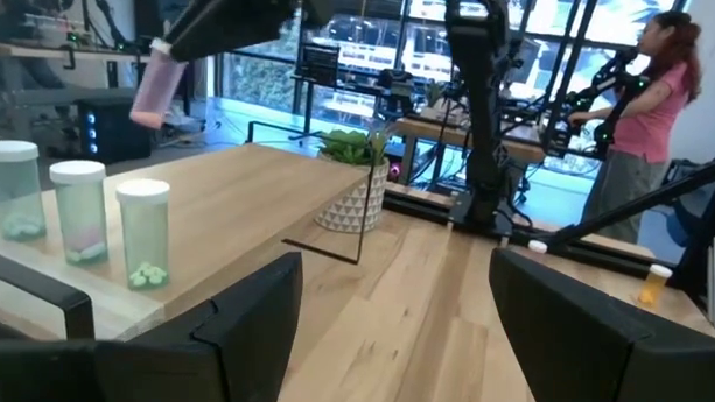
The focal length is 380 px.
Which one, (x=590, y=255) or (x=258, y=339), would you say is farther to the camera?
(x=590, y=255)

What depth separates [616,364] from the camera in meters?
0.060

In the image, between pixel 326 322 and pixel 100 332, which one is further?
pixel 326 322

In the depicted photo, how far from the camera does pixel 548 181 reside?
358.7 centimetres

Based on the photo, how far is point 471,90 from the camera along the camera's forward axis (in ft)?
1.974

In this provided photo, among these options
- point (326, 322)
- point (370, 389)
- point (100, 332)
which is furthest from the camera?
point (326, 322)

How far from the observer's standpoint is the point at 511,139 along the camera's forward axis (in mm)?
2014

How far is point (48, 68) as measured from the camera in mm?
2804

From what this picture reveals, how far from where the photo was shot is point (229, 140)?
3835 mm

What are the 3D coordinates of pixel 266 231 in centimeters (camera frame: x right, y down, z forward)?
(-7.6, 2.5, 31.7)

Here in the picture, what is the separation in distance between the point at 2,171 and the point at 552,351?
0.307 meters

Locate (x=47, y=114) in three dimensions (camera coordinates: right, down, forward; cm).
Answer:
(-237.6, -66.1, 288.5)

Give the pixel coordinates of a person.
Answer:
[649, 93]

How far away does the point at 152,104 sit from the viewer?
11.07 inches

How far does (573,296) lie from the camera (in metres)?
0.074

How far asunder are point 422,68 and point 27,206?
398.6 cm

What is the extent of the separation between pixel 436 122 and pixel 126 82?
2.903m

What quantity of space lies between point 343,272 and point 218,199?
0.246 m
